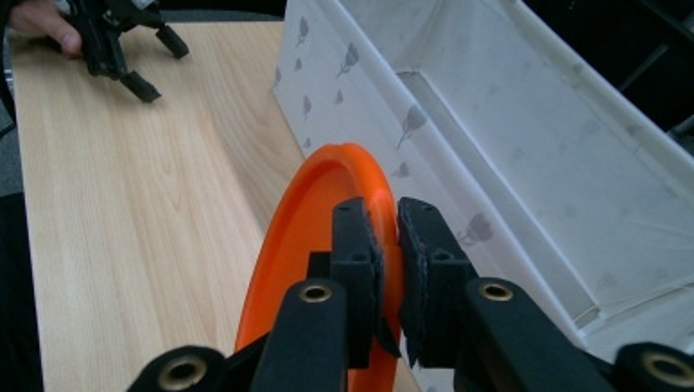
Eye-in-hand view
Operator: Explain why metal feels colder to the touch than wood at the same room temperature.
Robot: Metal conducts heat away from your skin faster than wood does.
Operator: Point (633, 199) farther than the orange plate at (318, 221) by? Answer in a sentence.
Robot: Seen from the camera, point (633, 199) lies further off than the orange plate at (318, 221) by about 8 inches.
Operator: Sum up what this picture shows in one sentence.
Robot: A black gripper is holding an orange, plate-like object on edge beside an open, patterned white box on a wooden-looking table.
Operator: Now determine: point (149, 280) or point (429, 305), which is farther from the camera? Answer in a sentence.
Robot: Comparing point (149, 280) with point (429, 305), the object at greater depth is point (149, 280).
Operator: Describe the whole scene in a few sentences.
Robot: A black gripper holds a round orange object by its rim above a light wood-grain table. To the right is an open white fabric box with a grey leaf-like pattern. At the upper left, a hand holds another black gripper.
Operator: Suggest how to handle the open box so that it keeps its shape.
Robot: Lift it gently with both hands.
